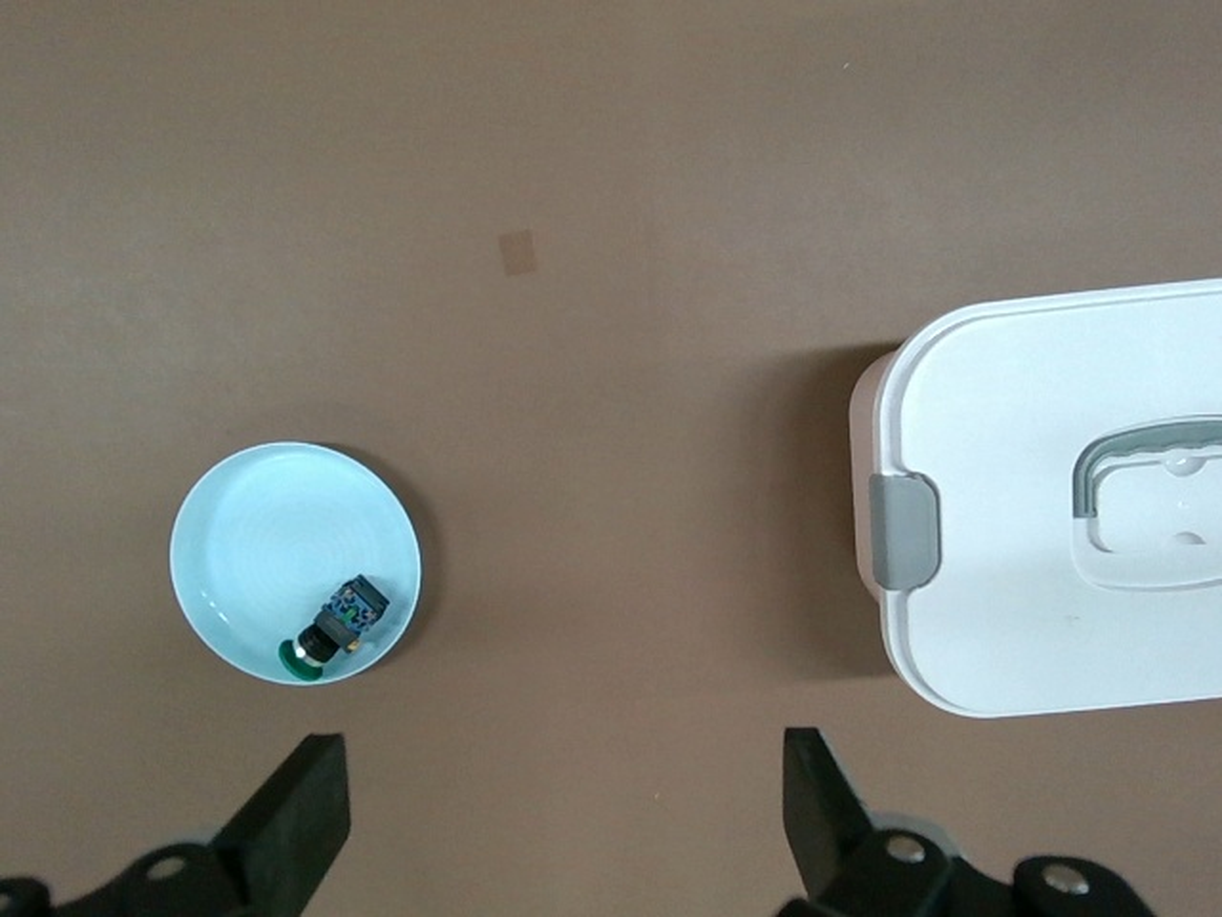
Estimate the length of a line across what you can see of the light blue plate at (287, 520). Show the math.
Physical span ≈ 18.6 cm
Edge pixels: (170, 564), (419, 564)
Apparent span = 419 - 170 = 249 px
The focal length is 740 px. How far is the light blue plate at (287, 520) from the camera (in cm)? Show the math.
Depth = focal length × physical span / apparent span = 740 × 18.6 / 249 = 55.3 cm
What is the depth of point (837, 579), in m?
0.568
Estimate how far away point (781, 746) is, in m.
0.586
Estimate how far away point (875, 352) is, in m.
0.544
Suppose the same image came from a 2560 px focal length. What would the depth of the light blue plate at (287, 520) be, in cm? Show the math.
Depth = focal length × physical span / apparent span = 2560 × 18.6 / 249 = 191.2 cm
